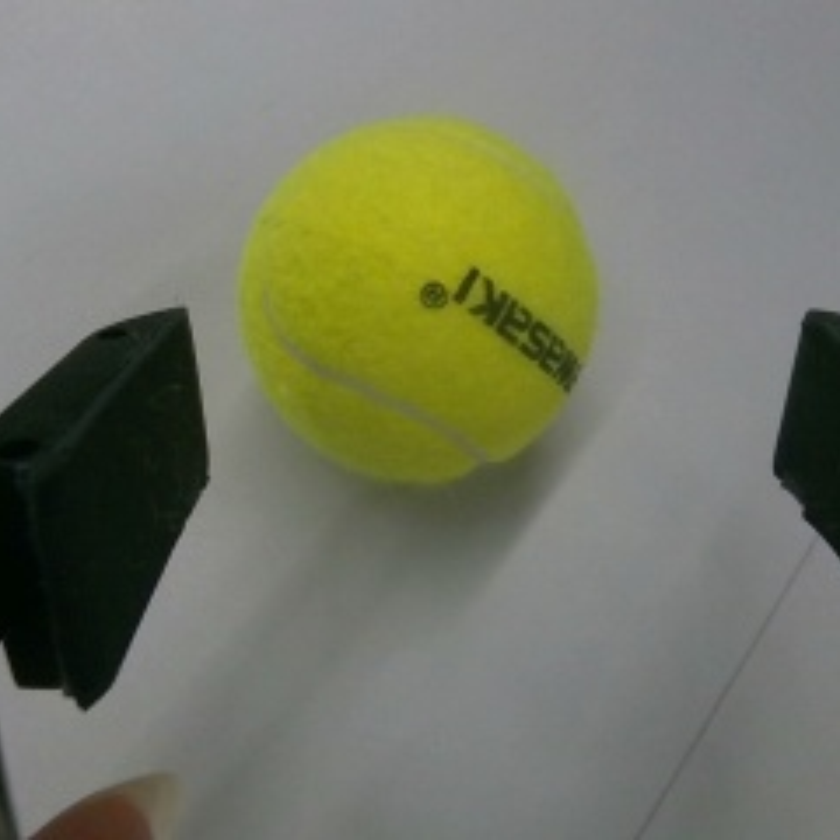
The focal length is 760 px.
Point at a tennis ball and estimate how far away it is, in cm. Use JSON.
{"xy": [421, 288], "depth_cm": 11.5}
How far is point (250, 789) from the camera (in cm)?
13.5
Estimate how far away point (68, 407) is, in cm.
7.7
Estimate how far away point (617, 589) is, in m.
0.159
